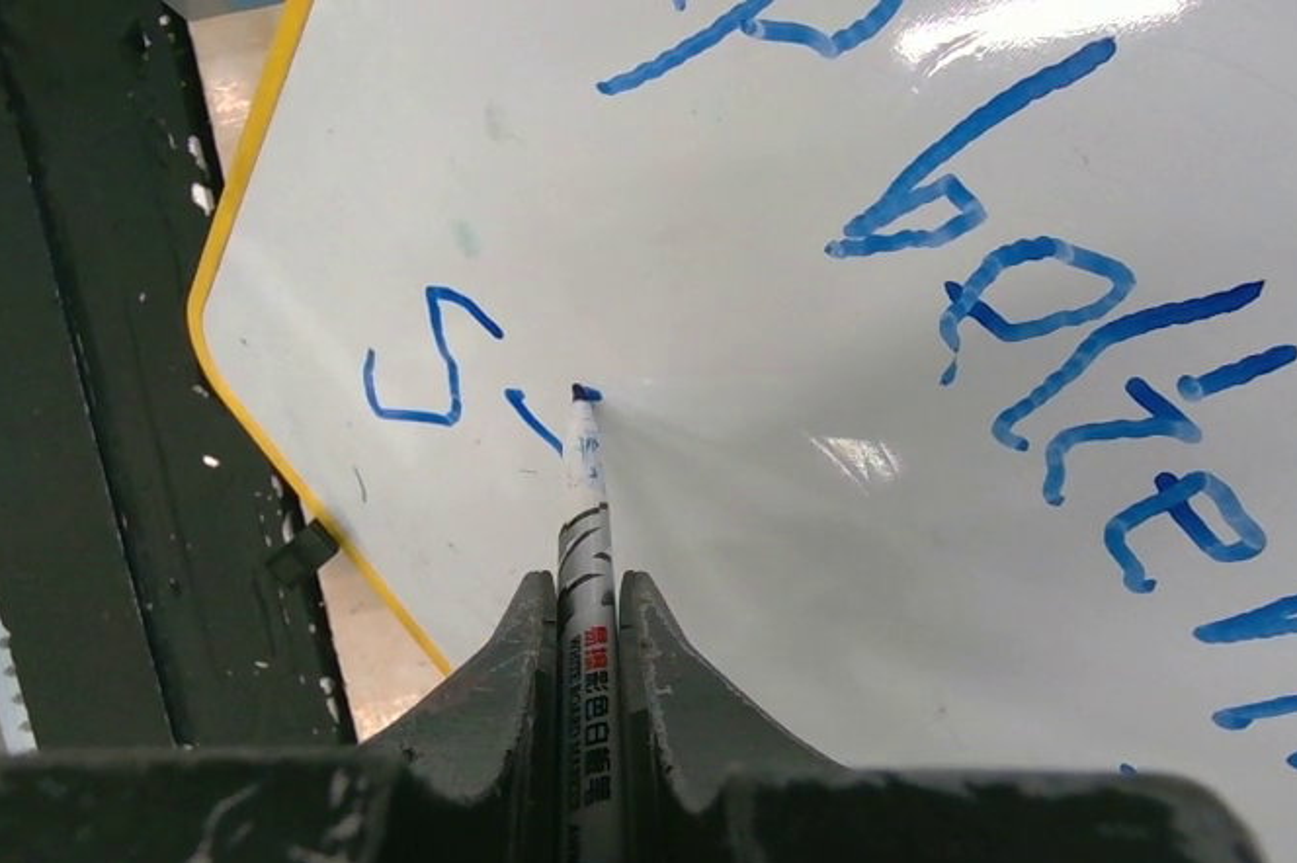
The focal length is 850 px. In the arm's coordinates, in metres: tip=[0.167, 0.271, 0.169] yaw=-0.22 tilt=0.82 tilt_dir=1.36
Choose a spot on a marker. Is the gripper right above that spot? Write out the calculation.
Marker: pixel (585, 567)
Spot straight below the gripper: (613, 511)
Offset right in the picture: about -0.002 m
Offset up in the picture: about 0.006 m (measured in the arm's xy plane; from this camera angle, the point appears below the landing spot)
Picture right, in the arm's axes = (cos(yaw), sin(yaw)) = (cos(-0.22), sin(-0.22)) = (0.976, -0.218)
Picture up, in the arm's axes = (-sin(yaw), cos(yaw)) = (0.218, 0.976)
Move = offset right * picture right + offset up * picture up = -0.002 * (0.976, -0.218) + 0.006 * (0.218, 0.976) = (-0.001, 0.006) m
Goal = tip + move = (0.167, 0.271) + (-0.001, 0.006) = (0.166, 0.277) m
Distance to move = sqrt((-0.001)^2 + 0.006^2) = 0.006 m
Lined up (within 0.02 m)? 0.006 < 0.02, so yes
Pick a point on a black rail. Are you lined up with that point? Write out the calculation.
Black rail: pixel (88, 391)
Spot straight below the gripper: (613, 511)
Offset right in the picture: about -0.194 m
Offset up in the picture: about 0.044 m
Picture right, in the arm's axes = (cos(yaw), sin(yaw)) = (cos(-0.22), sin(-0.22)) = (0.976, -0.218)
Picture up, in the arm's axes = (-sin(yaw), cos(yaw)) = (0.218, 0.976)
Move = offset right * picture right + offset up * picture up = -0.194 * (0.976, -0.218) + 0.044 * (0.218, 0.976) = (-0.180, 0.085) m
Goal = tip + move = (0.167, 0.271) + (-0.180, 0.085) = (-0.013, 0.356) m
Distance to move = sqrt((-0.180)^2 + 0.085^2) = 0.199 m
Lined up (within 0.02 m)? 0.199 >= 0.02, so no
